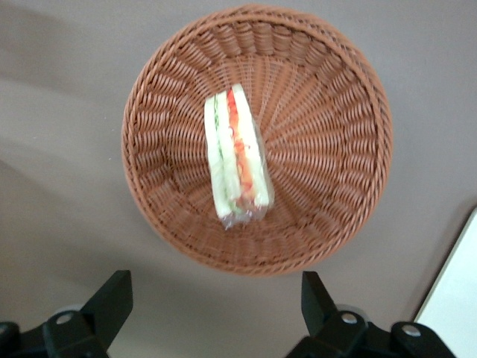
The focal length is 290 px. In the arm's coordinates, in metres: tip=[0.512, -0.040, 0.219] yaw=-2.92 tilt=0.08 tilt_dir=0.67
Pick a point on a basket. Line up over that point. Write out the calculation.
Basket: pixel (315, 92)
Where the gripper would land: (233, 223)
Error right in the image ≈ 0.086 m
Error up in the image ≈ 0.118 m
Image right, in the arm's axes = (cos(yaw), sin(yaw)) = (cos(-2.92), sin(-2.92)) = (-0.976, -0.220)
Image up, in the arm's axes = (-sin(yaw), cos(yaw)) = (0.220, -0.976)
Move = error right × image right + error up × image up = 0.086 × (-0.976, -0.220) + 0.118 × (0.220, -0.976) = (-0.058, -0.134) m
Goal = tip + move = (0.512, -0.040) + (-0.058, -0.134) = (0.454, -0.174) m
Length of the move = √((-0.058)² + (-0.134)²) = 0.146 m
Lined up to begin with (within 0.02 m)? 0.146 ≥ 0.02, so no
